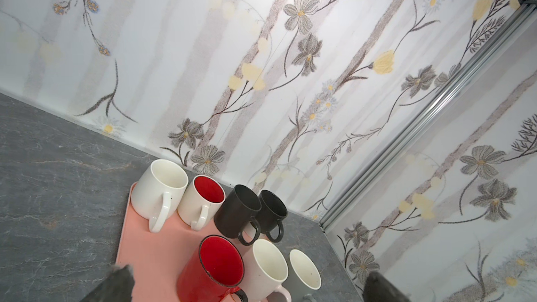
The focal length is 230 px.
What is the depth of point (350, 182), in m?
0.969
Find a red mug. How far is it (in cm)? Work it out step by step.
Location: (217, 262)
Opposite edges: (178, 277), (242, 277)
Size in pixels = 242 - 178 = 64 px
Real size: about 10.6 cm
Depth = focal length * real size / size in pixels = 230 * 10.6 / 64 = 38.1 cm
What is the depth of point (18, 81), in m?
0.521
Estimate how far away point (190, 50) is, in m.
0.584
